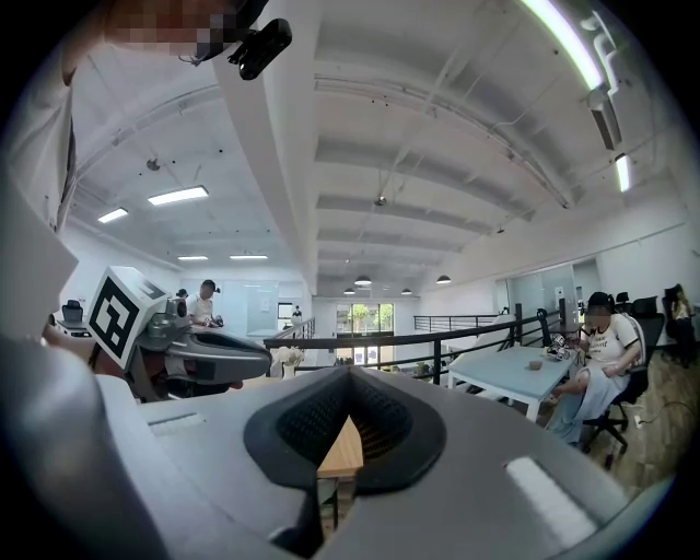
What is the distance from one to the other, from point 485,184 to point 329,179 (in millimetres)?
3222

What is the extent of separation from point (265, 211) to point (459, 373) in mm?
4627

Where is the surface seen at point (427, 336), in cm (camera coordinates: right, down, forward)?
(73.9, 50.6, 145.0)

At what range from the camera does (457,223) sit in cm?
422.7

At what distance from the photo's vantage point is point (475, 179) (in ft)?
8.222

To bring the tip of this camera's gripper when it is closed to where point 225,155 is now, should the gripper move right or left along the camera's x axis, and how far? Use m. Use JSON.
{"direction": "left", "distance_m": 2.012}

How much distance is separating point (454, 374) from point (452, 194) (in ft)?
12.190

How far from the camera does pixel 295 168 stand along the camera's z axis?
1315mm

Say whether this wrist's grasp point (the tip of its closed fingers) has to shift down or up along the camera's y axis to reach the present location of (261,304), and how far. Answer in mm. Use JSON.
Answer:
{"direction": "down", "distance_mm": 702}

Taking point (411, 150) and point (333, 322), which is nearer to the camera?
point (411, 150)

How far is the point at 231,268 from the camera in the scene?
530.5 centimetres

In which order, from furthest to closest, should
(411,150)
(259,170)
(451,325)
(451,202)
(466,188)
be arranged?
(451,325) → (451,202) → (466,188) → (411,150) → (259,170)

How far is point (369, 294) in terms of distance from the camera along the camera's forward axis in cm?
731.7

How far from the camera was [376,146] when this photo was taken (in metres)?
2.108

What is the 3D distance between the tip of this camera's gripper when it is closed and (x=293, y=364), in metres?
0.829

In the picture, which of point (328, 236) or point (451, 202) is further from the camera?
point (328, 236)

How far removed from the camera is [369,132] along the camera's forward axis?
1.881 meters

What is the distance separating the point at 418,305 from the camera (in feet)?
25.971

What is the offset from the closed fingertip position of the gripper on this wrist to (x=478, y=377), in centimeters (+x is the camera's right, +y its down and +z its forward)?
(91.0, 61.0, 78.1)

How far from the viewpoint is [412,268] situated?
25.096 ft

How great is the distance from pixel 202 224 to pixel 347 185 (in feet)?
14.137

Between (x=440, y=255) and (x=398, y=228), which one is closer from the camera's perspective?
(x=398, y=228)

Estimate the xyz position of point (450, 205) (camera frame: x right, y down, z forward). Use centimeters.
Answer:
(252.0, -195.7, 354.3)

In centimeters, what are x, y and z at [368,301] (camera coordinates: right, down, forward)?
(83.8, 81.9, 735.5)

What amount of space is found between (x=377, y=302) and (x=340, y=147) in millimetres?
6294

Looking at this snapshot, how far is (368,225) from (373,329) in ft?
15.054

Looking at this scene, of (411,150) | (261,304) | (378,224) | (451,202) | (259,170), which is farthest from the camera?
(261,304)
